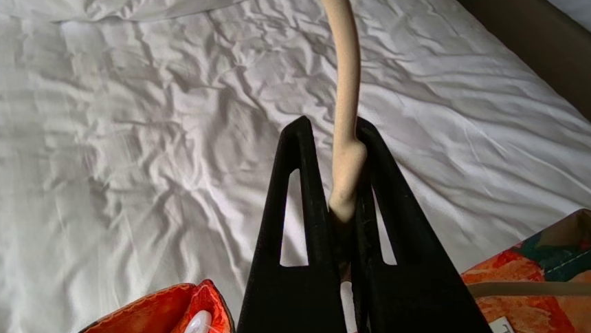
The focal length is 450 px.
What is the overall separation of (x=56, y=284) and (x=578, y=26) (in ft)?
4.749

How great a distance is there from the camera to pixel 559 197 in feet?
1.887

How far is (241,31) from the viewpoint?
2.499ft

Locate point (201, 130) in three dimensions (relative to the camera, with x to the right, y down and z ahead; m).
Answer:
(-0.135, -0.052, 0.626)

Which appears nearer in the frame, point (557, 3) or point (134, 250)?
point (134, 250)

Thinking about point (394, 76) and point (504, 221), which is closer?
point (504, 221)

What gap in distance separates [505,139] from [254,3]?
491 millimetres

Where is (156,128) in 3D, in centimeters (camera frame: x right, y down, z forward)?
(-19.9, -5.5, 62.7)

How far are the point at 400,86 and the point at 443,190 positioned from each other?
0.192 meters

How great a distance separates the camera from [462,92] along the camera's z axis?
0.683 metres

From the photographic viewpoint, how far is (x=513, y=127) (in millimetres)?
643

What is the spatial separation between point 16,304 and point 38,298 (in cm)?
2.3

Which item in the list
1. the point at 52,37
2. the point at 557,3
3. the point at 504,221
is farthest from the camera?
the point at 557,3

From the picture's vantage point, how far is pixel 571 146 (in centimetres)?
62.8

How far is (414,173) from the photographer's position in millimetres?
595

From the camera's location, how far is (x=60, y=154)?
1.949ft

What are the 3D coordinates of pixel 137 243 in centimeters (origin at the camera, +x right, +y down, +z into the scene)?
(-18.7, 9.0, 52.0)

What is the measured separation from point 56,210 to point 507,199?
0.567 meters

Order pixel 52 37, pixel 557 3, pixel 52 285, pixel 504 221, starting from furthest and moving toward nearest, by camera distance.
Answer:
pixel 557 3 → pixel 52 37 → pixel 504 221 → pixel 52 285

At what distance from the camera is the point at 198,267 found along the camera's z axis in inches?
19.92

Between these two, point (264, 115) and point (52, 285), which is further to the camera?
point (264, 115)

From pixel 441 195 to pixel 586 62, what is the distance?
1039 mm

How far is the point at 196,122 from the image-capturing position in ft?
2.082
